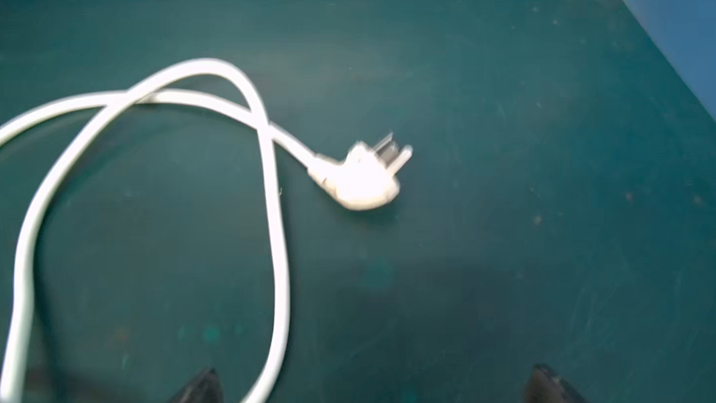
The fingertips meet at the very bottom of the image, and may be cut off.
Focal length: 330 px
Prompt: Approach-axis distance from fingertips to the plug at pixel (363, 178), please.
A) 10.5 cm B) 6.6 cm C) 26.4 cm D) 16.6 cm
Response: A

